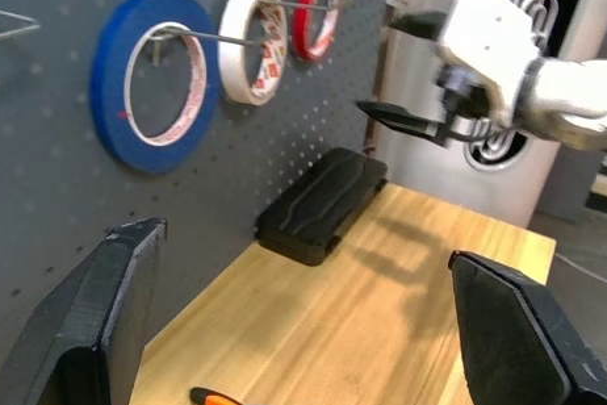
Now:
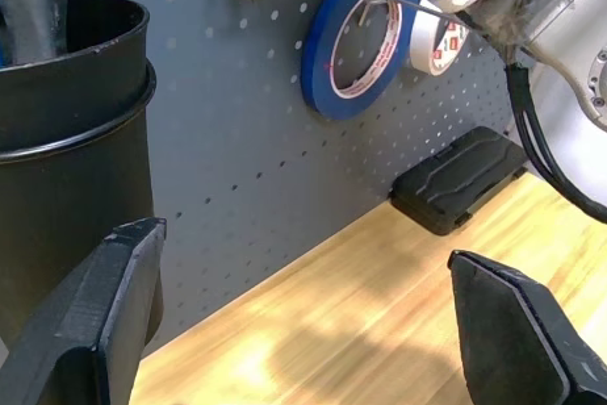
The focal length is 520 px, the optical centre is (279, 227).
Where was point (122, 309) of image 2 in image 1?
on the gripper
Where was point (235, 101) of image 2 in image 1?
[15, 173]
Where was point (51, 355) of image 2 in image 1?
on the gripper
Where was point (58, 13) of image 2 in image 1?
out of view
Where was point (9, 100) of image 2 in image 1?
out of view
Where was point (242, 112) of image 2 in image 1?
[29, 183]
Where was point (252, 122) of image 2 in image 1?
[48, 192]
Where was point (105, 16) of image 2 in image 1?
out of view
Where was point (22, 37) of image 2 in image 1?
out of view
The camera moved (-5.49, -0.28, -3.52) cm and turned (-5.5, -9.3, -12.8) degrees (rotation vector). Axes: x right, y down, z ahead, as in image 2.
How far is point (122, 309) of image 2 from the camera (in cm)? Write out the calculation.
In image 1: it moves with the camera, so can't triangulate
Estimated depth ≈ 9.2 cm
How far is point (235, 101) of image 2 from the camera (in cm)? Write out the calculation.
In image 1: (15, 173)
Lens distortion: small
Corrected for the turn = (15, 173) rotated by (5.5, 9.3, 12.8) degrees = (132, 81)
Disparity in x = 132 − 235 = -103 px
Pixels from centre = 132 − 279 = -147 px
Depth = (focal length × move right − pixels from centre × move ahead) ÷ disparity = (520 × (-5.49) − (-147) × (-3.52)) ÷ (-103) = (-2854.8 − 517.44) ÷ (-103) = -3372.24 ÷ (-103) = 32.7 cm
